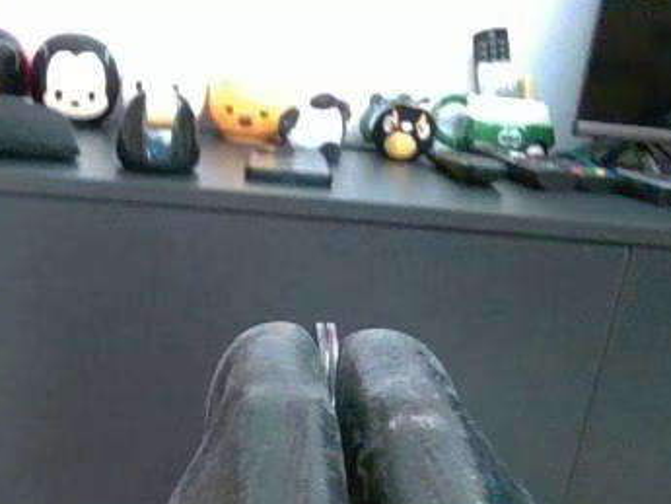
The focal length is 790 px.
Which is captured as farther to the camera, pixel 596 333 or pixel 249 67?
pixel 249 67

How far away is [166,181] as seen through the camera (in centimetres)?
61.5

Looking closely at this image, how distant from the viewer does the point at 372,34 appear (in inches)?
39.04

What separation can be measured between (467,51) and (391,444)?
998 millimetres

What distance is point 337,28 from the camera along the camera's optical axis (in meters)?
0.982

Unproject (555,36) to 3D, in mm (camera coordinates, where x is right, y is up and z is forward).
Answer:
(269, 267, 1026)

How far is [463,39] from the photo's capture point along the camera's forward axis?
101.2 centimetres

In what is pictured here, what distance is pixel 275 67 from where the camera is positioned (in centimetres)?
98.2

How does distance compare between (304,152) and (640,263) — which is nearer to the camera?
(640,263)

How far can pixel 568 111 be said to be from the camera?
104.3cm

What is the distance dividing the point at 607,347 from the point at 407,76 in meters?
0.460

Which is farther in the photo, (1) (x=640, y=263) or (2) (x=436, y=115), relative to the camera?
(2) (x=436, y=115)

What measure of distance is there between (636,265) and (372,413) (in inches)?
26.09

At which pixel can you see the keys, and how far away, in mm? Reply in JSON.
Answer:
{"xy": [327, 333], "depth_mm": 99}

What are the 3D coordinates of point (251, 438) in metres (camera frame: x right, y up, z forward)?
(-0.007, -0.016, 0.065)

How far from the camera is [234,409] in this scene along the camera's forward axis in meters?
0.071

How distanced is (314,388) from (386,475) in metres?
0.014

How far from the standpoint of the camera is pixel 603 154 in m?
0.934
